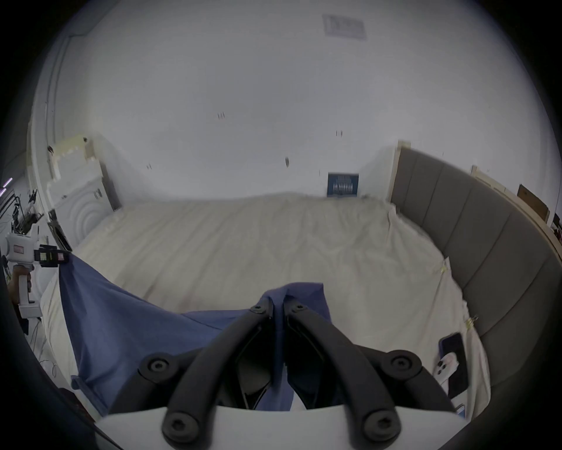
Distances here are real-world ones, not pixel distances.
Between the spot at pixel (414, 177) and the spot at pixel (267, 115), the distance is 73.9 cm.
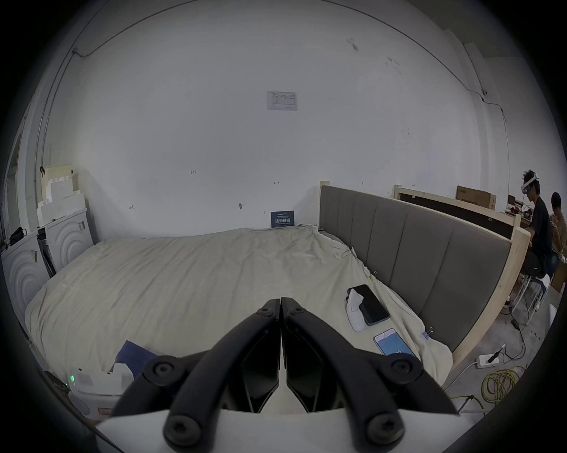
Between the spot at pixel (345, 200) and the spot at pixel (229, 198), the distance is 79.4 cm.
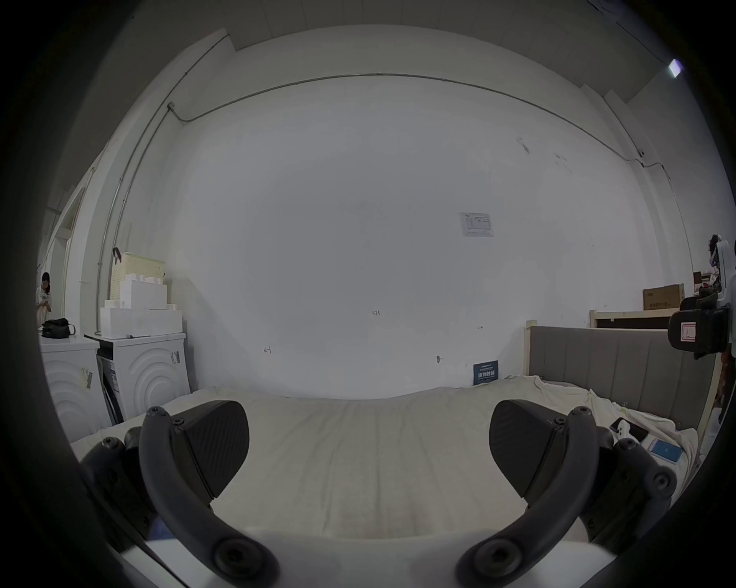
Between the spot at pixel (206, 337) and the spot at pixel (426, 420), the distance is 138.8 cm.
